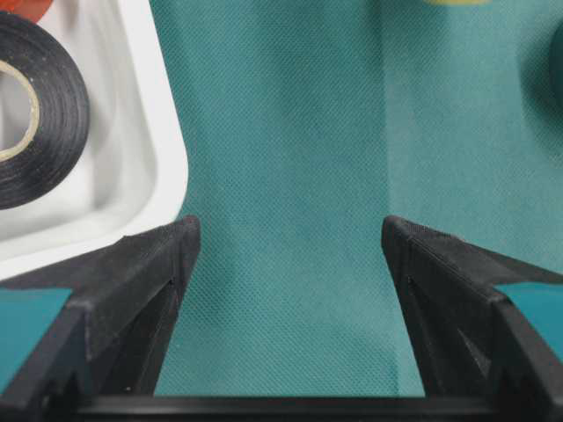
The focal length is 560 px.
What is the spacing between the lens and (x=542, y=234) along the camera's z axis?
226 millimetres

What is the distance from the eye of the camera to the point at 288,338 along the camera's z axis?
21.7 centimetres

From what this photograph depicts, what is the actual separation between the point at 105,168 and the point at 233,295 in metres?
0.07

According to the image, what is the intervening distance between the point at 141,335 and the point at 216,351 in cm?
8.5

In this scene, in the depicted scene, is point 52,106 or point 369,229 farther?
point 369,229

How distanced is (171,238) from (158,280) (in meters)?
0.01

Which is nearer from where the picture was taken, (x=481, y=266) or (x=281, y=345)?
(x=481, y=266)

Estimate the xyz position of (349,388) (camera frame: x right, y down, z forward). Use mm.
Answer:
(30, 70, 215)

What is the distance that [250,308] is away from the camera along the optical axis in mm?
217

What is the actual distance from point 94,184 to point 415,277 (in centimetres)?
13.7

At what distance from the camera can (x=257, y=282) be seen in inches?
8.60

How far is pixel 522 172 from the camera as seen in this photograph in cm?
22.9

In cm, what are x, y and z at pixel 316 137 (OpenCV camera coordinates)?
(1.8, -2.8, 22.6)

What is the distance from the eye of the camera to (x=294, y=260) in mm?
220

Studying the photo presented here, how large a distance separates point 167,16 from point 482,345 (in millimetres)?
187

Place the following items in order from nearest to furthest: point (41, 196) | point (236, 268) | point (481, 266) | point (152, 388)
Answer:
point (481, 266) < point (152, 388) < point (41, 196) < point (236, 268)

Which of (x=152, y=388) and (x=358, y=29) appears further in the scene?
(x=358, y=29)

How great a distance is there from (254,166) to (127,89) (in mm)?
57

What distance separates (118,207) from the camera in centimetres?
21.5

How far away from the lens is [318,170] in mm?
225

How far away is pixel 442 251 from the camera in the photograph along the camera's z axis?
0.12 meters

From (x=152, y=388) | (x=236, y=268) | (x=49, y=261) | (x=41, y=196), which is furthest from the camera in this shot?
(x=236, y=268)

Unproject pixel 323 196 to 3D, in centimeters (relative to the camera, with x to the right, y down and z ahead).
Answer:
(2.0, -0.4, 22.4)
